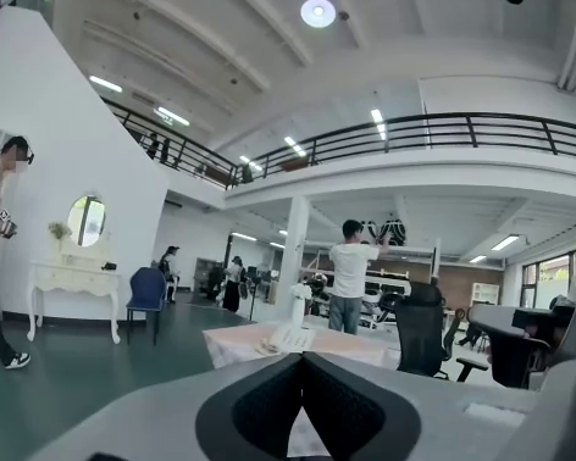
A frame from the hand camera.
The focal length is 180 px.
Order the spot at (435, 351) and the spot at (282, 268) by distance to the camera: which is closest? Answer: The spot at (435, 351).
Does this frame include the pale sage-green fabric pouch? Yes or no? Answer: No.
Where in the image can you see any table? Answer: (233, 344)
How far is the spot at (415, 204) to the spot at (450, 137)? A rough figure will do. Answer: 4 feet.
